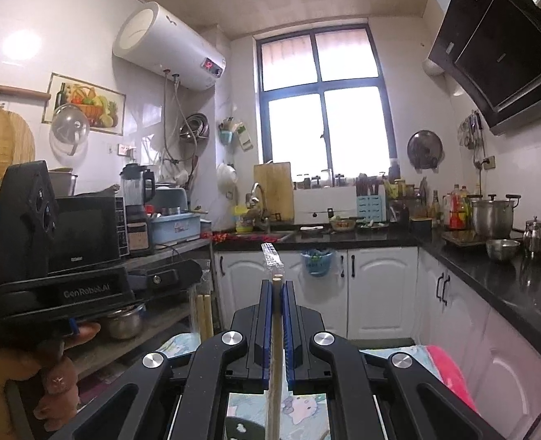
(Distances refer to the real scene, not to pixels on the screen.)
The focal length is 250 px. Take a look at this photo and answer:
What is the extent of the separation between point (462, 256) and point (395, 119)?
1.383 m

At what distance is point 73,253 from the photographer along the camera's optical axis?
702 millimetres

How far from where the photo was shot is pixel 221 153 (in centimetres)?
193.8

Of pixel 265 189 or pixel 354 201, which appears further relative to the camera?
pixel 265 189

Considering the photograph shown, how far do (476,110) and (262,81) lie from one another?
186.7 centimetres

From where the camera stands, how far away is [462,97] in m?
1.294

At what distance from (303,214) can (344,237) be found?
0.592m

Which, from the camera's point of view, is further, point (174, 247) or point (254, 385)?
point (174, 247)

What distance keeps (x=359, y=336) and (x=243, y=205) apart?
135.0 centimetres

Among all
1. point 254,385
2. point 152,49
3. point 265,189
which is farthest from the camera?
point 265,189

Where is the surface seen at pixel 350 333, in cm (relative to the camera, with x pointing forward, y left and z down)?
(139.3, -49.2, 69.8)

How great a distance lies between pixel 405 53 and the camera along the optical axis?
1.606 m

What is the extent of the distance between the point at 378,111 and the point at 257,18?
4.638 ft

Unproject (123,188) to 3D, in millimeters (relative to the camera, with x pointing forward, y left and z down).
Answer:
(1102, 731, -162)

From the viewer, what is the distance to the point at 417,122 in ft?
5.357

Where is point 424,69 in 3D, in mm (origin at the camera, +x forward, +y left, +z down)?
(1521, -1257, -1253)

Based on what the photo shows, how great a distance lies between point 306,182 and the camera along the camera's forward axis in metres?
2.012

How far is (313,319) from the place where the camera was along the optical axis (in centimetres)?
9.1

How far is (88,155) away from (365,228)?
1805 mm

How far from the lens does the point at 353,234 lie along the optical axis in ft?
5.029

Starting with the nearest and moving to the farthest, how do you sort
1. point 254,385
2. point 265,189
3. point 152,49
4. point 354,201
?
point 254,385, point 152,49, point 354,201, point 265,189

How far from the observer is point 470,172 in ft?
4.427
